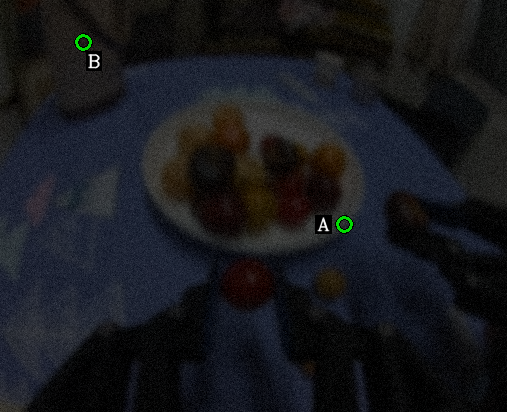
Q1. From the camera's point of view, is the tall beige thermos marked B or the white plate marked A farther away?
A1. the tall beige thermos

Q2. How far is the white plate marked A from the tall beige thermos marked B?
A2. 47.3 centimetres

